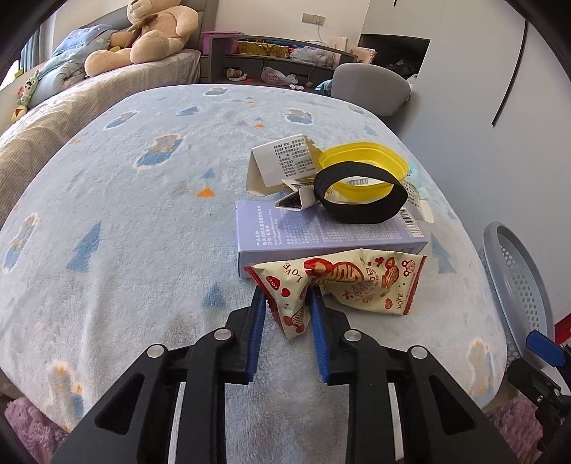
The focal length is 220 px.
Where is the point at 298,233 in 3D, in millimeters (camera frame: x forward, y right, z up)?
(133, 7, 6)

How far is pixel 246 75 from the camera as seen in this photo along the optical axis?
1.075 metres

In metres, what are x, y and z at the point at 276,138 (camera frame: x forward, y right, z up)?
(0.274, -0.014, 0.143)

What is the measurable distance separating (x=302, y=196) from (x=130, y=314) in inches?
5.13

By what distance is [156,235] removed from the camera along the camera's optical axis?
0.149 m

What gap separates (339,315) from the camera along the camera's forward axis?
0.304ft

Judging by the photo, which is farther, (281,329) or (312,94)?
(312,94)

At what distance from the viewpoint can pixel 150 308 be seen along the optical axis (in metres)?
0.116

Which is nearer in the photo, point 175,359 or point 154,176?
point 175,359

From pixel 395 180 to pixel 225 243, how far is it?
12.8 cm

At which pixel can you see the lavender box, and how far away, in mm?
[321,228], 139 mm

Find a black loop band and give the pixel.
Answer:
[360, 199]

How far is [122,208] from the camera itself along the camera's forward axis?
159 millimetres

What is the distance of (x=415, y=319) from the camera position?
143 millimetres

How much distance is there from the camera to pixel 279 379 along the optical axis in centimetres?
10.7

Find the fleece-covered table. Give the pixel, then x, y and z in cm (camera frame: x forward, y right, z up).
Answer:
[125,213], at (15.5, -14.4, 2.6)

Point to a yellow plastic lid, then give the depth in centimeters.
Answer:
[370, 153], 18.8 centimeters

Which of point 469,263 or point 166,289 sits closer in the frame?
point 166,289

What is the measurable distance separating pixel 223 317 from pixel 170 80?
119.3 centimetres

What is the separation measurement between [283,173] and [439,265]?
7.00 inches

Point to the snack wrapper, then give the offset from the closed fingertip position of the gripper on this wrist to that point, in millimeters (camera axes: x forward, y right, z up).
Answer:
(353, 281), offset (-9, 38, 13)

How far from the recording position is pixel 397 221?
160 millimetres
